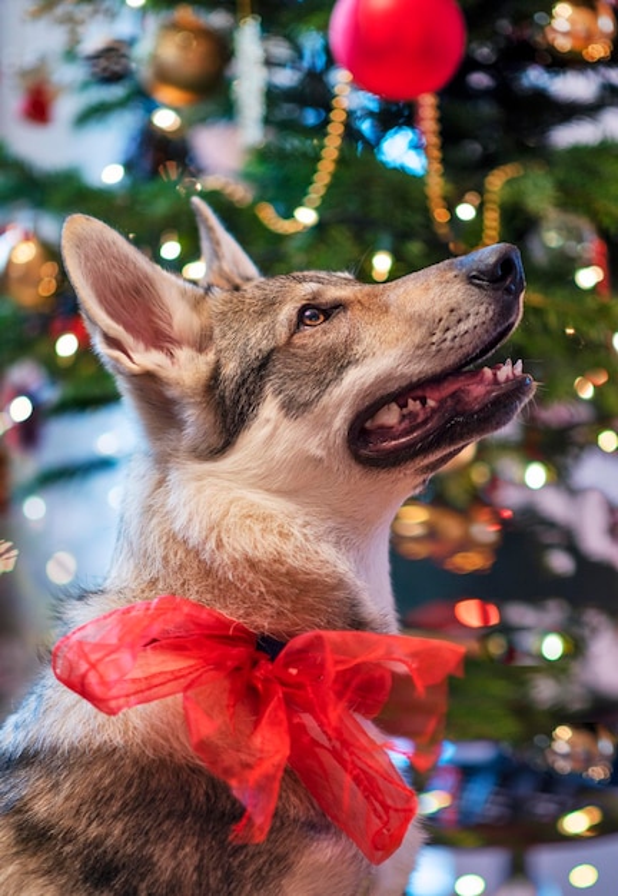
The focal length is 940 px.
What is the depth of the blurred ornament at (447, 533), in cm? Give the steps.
Endpoints: (393, 536), (499, 540)
Physical span ≈ 27.9 cm
Apparent span = √((499 − 393)² + (540 − 536)²) = 106 px
Distance from the camera = focal length × physical span / apparent span = 940 × 27.9 / 106 = 247.4 cm
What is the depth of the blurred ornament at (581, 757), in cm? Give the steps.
Endpoints: (546, 753), (615, 753)
Physical span ≈ 17.5 cm
Apparent span = 615 − 546 = 69 px
Distance from the camera = focal length × physical span / apparent span = 940 × 17.5 / 69 = 238.4 cm
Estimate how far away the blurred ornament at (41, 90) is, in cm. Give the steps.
Endpoints: (39, 62), (38, 125)
Physical span ≈ 17.3 cm
Apparent span = √((39 − 38)² + (125 − 62)²) = 63 px
Distance from the camera = focal length × physical span / apparent span = 940 × 17.3 / 63 = 258.1 cm
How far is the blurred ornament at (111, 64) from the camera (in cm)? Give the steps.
Endpoints: (86, 61), (131, 61)
Physical span ≈ 10.9 cm
Apparent span = 131 − 86 = 45 px
Distance from the camera = focal length × physical span / apparent span = 940 × 10.9 / 45 = 227.7 cm
